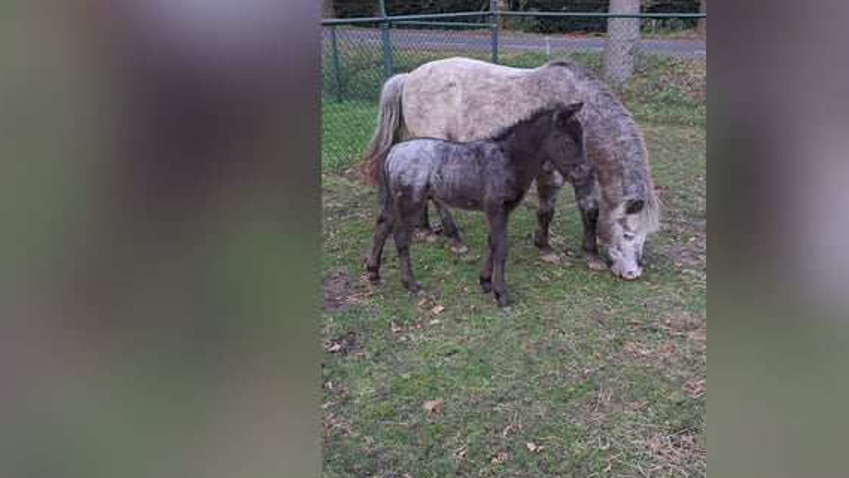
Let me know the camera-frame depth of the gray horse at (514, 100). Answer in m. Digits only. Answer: 3.73
